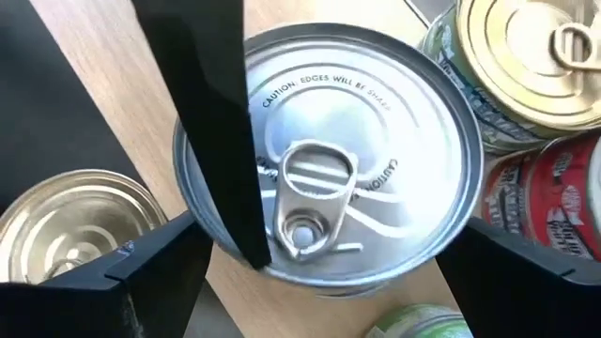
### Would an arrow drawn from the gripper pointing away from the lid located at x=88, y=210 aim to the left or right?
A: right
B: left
A

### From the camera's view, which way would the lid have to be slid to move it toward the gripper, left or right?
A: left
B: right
B

